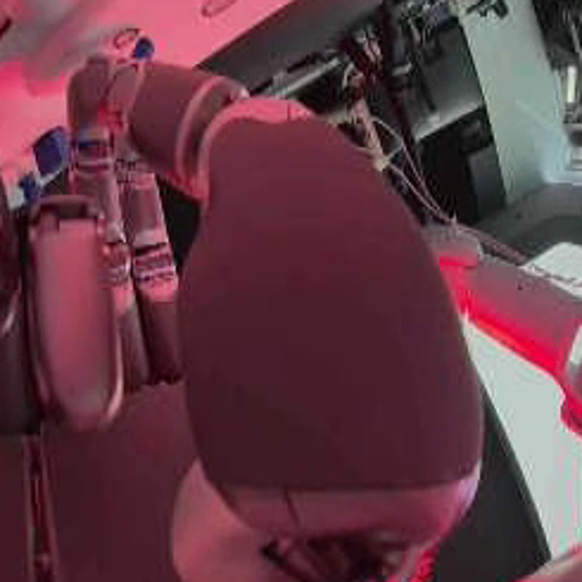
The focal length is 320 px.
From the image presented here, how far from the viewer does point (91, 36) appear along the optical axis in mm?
86

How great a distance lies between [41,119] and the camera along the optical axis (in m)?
0.120

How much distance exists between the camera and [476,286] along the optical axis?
446 millimetres

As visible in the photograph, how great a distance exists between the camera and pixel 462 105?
124.0cm

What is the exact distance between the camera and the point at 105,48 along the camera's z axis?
10.0 cm

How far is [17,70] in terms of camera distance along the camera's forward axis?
2.94 inches

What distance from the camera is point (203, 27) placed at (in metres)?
0.147

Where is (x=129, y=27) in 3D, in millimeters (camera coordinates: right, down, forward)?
(-63, -85, 98)

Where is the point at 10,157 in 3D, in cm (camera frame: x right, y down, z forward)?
(-16.4, -5.6, 13.2)

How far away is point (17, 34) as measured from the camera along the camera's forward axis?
0.060m

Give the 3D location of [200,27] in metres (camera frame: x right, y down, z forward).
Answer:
(-0.045, -0.115, 0.144)

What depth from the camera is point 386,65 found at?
1.721ft

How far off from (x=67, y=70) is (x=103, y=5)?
0.036 metres
